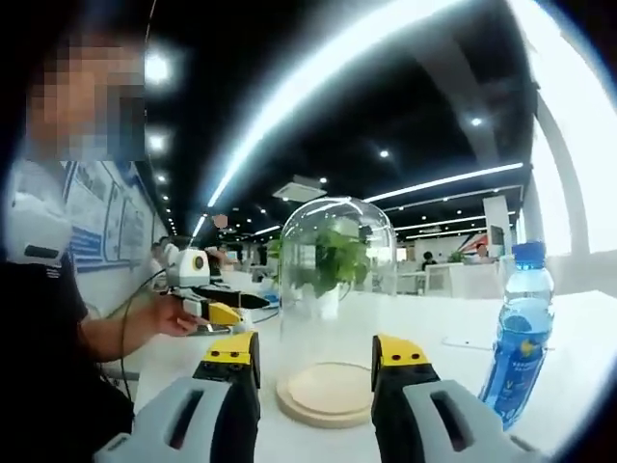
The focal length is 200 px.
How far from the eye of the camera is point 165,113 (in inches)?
75.45

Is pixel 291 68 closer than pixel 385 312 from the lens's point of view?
No

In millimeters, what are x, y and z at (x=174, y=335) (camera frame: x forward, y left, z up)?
(266, 253, -174)

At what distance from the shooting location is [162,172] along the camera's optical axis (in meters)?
3.29

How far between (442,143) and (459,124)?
1.613 feet

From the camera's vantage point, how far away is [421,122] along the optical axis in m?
2.28

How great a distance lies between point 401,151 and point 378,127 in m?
0.69

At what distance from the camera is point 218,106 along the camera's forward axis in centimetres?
206.6

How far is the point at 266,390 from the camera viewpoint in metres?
0.23

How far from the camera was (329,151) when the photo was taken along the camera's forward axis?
3190 millimetres

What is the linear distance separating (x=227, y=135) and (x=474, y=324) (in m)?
3.40

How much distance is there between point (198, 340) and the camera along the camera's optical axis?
378mm

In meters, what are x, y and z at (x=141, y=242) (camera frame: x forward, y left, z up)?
(3.508, 4.159, -0.123)

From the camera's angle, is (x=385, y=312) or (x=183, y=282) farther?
(x=385, y=312)

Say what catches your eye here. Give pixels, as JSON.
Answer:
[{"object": "clear glass dome cover", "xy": [333, 289]}, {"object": "blue Mizone bottle", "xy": [523, 334]}, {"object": "potted green plant", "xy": [323, 262]}]

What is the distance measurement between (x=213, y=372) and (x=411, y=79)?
2724mm

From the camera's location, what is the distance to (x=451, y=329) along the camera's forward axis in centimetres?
43.9

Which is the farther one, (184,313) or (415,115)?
(415,115)
